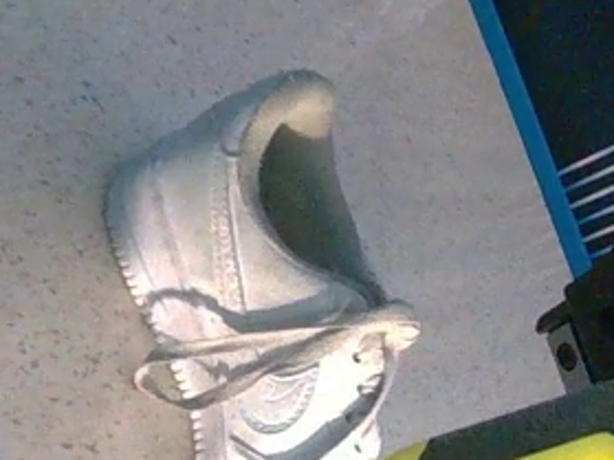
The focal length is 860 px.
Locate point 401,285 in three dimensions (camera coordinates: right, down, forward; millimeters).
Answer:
(63, 37, 568)

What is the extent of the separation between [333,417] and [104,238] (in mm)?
138

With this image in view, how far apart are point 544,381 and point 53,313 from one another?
1.422 ft

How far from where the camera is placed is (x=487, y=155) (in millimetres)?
749

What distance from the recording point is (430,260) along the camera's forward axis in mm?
608

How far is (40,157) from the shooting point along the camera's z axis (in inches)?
15.46

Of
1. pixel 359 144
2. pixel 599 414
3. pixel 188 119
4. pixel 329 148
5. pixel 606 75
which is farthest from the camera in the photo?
pixel 606 75

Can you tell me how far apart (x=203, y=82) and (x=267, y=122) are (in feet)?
0.501

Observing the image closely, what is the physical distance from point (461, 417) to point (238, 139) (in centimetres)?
29.2

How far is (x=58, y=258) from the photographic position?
0.377 metres

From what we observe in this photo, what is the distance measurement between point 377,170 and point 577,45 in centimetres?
38.1

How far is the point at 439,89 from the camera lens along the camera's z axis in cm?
72.8

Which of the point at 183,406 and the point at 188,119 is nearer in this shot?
the point at 183,406

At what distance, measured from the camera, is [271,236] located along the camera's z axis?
1.142ft

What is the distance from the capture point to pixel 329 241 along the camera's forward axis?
0.377 meters

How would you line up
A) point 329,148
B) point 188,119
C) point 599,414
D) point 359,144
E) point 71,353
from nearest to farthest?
1. point 599,414
2. point 71,353
3. point 329,148
4. point 188,119
5. point 359,144

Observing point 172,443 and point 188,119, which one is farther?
point 188,119

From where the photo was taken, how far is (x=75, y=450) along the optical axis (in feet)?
1.128

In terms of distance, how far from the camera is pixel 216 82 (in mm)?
510

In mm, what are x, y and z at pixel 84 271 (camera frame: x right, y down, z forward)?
(-99, 19, 385)

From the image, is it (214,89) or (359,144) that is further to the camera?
(359,144)

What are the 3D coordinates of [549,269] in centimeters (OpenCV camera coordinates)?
(21.5, 3.5, 75.3)

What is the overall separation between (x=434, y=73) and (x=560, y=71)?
0.712 feet
